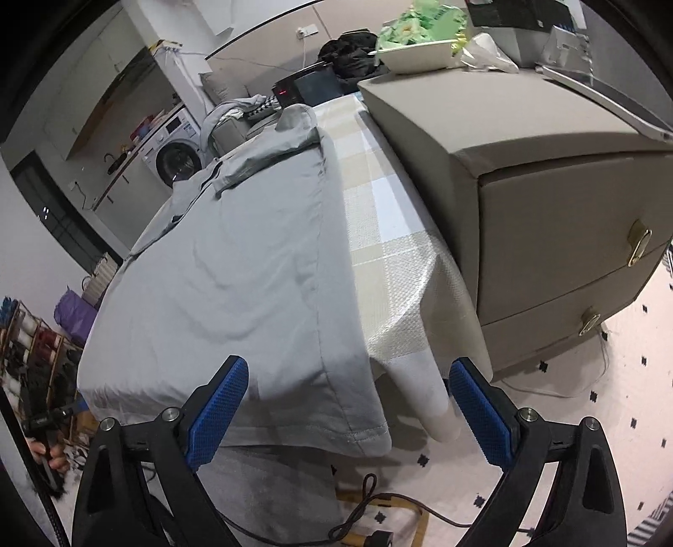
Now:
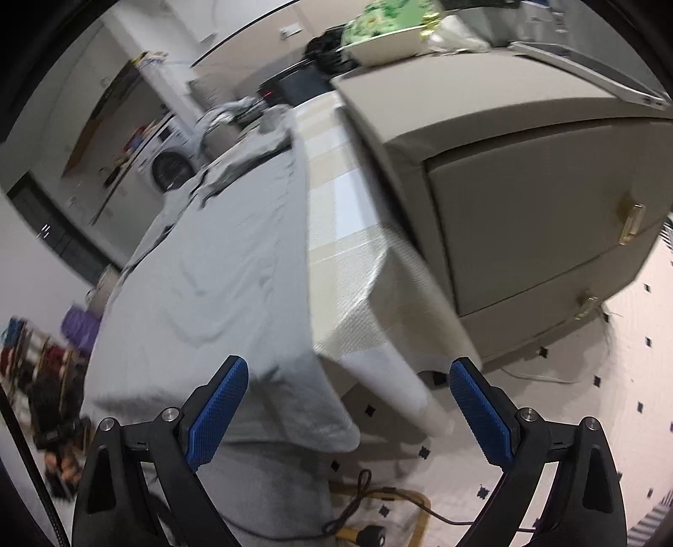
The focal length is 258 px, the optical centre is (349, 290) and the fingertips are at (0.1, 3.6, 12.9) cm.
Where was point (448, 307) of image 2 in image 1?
[475, 316]
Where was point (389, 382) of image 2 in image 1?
[424, 386]
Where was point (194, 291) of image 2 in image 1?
[214, 284]
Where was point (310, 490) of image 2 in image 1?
[315, 495]
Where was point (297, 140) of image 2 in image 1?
[325, 139]
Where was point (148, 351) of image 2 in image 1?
[155, 344]
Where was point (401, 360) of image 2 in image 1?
[435, 365]
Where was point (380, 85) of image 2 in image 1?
[416, 94]
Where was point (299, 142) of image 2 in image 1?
[327, 141]
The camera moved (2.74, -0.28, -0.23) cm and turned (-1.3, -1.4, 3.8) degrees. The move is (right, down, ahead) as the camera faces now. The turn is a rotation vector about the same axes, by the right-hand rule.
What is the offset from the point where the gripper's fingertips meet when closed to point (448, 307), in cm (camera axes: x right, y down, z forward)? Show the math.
In image 1: (475, 316)
Lens distortion: too large to triangulate
Estimated depth ≈ 17.1 cm
Right of the camera ≈ 7.0 cm
Down from the camera ≈ 1.2 cm
From the fingertips = (right, down, depth) - fingertips = (7.0, 1.2, 17.1) - (0.1, 3.6, 12.9) = (6.9, -2.4, 4.2) cm
If I closed now, would that point be between the fingertips? no
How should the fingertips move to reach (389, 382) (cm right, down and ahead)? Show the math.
In image 1: (424, 386)
Lens distortion: too large to triangulate
Estimated depth ≈ 13.7 cm
Right of the camera ≈ 2.3 cm
Down from the camera ≈ 5.2 cm
From the fingertips = (right, down, depth) - fingertips = (2.3, 5.2, 13.7) - (0.1, 3.6, 12.9) = (2.2, 1.6, 0.8) cm
If I closed now, would that point be between the fingertips? maybe
